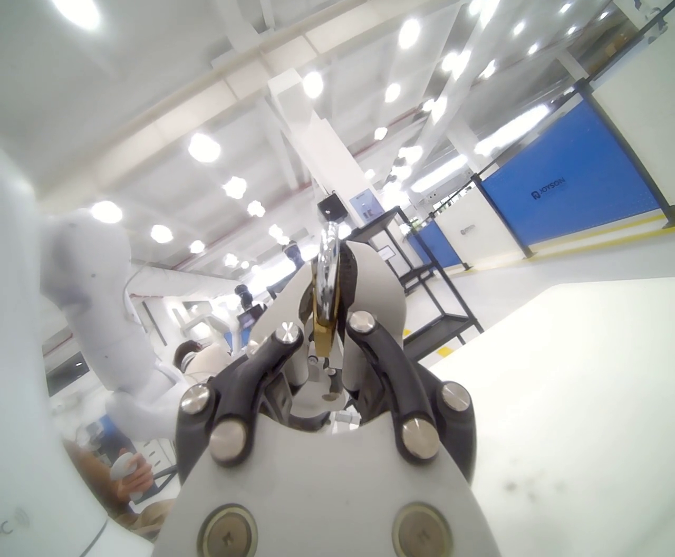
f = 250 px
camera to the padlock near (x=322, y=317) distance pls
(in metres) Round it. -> Approx. 0.11 m.
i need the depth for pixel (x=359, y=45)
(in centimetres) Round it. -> Approx. 298 cm.
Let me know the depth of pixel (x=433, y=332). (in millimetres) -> Approx. 1318 mm.
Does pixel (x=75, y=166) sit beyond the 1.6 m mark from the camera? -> Yes.
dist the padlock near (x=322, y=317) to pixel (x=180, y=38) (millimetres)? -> Approx. 3229 mm.
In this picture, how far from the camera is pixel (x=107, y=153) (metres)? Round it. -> Approx. 2.46 m.
